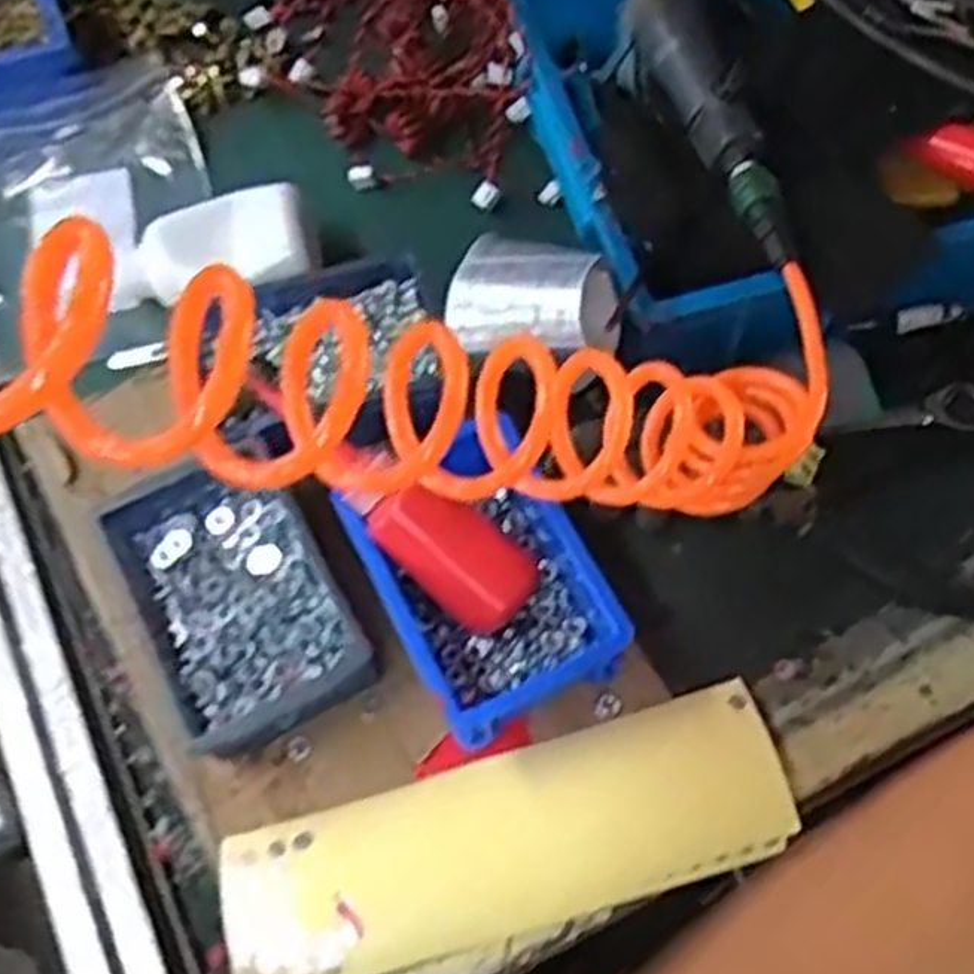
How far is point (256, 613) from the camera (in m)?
0.52
